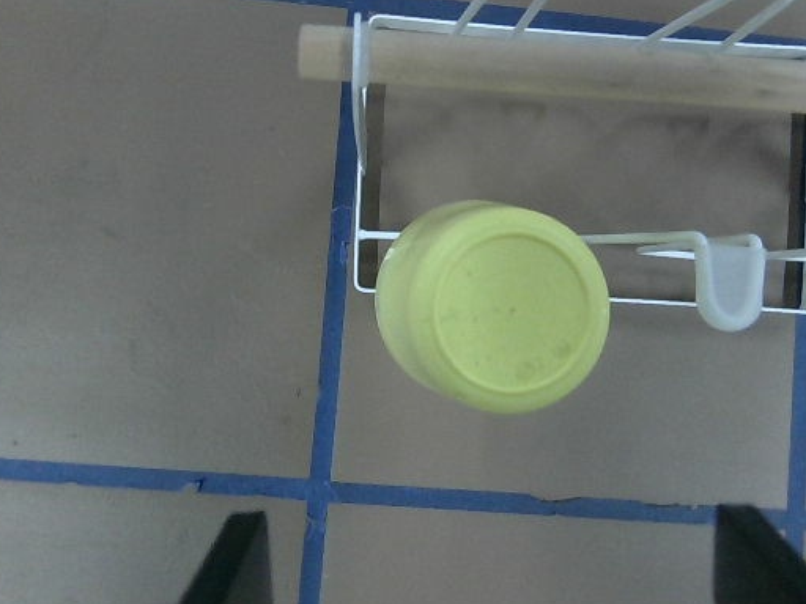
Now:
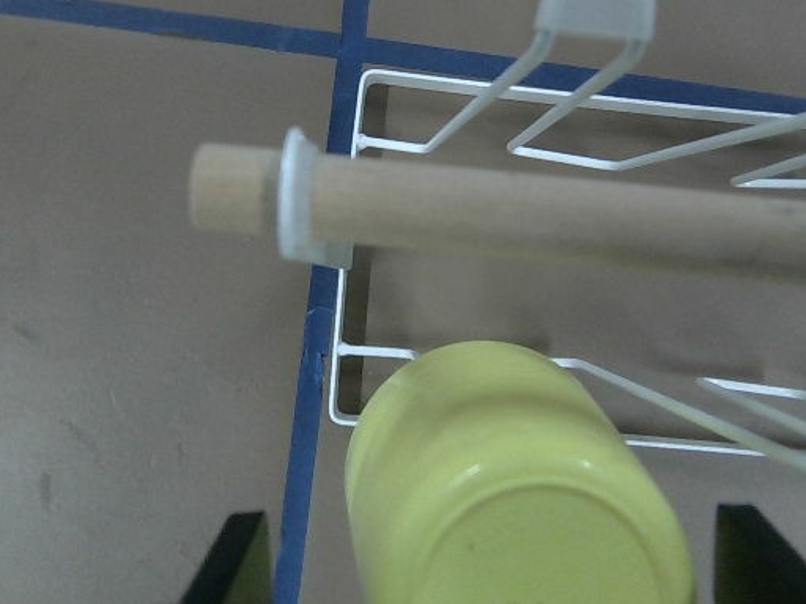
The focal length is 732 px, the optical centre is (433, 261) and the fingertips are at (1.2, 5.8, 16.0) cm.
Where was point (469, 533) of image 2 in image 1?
[468, 266]
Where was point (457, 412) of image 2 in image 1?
[456, 214]
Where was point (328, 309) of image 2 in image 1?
[348, 206]
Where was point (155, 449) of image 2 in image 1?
[216, 319]
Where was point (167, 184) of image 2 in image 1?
[218, 110]
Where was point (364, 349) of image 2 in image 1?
[378, 234]
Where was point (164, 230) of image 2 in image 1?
[218, 143]
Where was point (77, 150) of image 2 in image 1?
[146, 85]
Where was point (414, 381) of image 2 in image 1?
[426, 216]
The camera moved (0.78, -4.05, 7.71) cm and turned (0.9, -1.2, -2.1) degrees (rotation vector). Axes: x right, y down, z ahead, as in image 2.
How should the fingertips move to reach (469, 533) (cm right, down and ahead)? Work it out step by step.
In image 1: (468, 266)
Lens distortion: small
Without the rotation = (468, 266) rotated by (-0.9, 1.2, 2.1) degrees = (483, 279)
Shift in y = 279 - 533 = -254 px
Pixels from centre = 279 - 261 = 18 px
Depth = (focal length * move down - pixels from centre * move ahead) / shift = (732 * (-4.05) - 18 * 7.71) / (-254) = (-2964.6 - 138.78) / (-254) = -3103.38 / (-254) = 12.2 cm
Right of the camera = (x - centre x) * depth / focal length = (469 - 433) * 12.2 / 732 = 0.6 cm
Down from the camera = (y - centre y) * depth / focal length = (533 - 261) * 12.2 / 732 = 4.5 cm
From the fingertips = (right, down, depth) - fingertips = (0.6, 4.5, 12.2) - (1.2, 5.8, 16.0) = (-0.6, -1.3, -3.8) cm
Is that point where the fingertips would close? maybe
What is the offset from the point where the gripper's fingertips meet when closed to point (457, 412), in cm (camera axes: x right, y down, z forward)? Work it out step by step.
In image 1: (456, 214)
Lens distortion: small
Without the rotation = (456, 214) rotated by (-0.9, 1.2, 2.1) degrees = (473, 227)
Shift in y = 227 - 412 = -185 px
Pixels from centre = 227 - 261 = -34 px
Depth = (focal length * move down - pixels from centre * move ahead) / shift = (732 * (-4.05) - (-34) * 7.71) / (-185) = (-2964.6 - (-262.14)) / (-185) = -2702.46 / (-185) = 14.6 cm
Right of the camera = (x - centre x) * depth / focal length = (457 - 433) * 14.6 / 732 = 0.5 cm
Down from the camera = (y - centre y) * depth / focal length = (412 - 261) * 14.6 / 732 = 3.0 cm
From the fingertips = (right, down, depth) - fingertips = (0.5, 3.0, 14.6) - (1.2, 5.8, 16.0) = (-0.7, -2.8, -1.4) cm
Is that point where the fingertips would close? no
